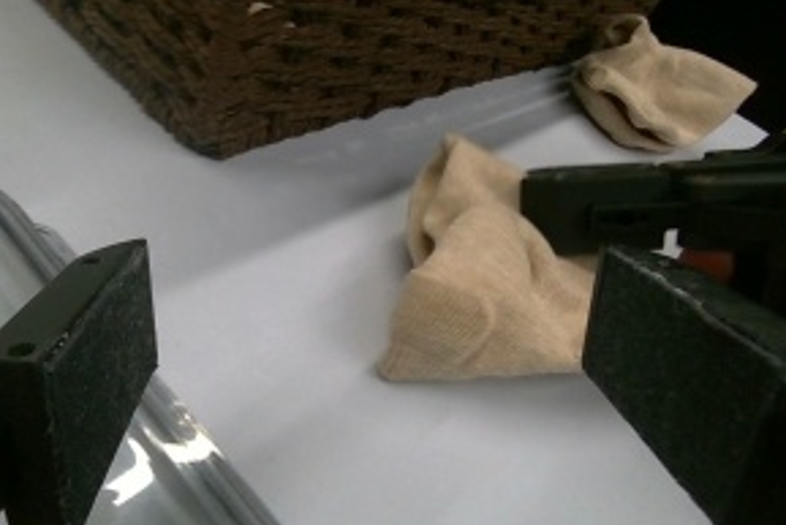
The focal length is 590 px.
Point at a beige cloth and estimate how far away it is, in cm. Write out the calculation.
Pixel: (659, 93)
Edges: (588, 55), (715, 128)
Size in pixels = sqrt((715 - 588)**2 + (128 - 55)**2) = 146 px
Physical size ~ 7.6 cm
Distance from the camera = focal length * physical size / size in pixels = 590 * 7.6 / 146 = 30.7 cm
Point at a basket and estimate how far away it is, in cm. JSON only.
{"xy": [262, 39], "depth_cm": 17.7}
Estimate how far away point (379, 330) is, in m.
0.172
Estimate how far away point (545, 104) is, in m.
0.317
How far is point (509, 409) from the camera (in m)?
0.167
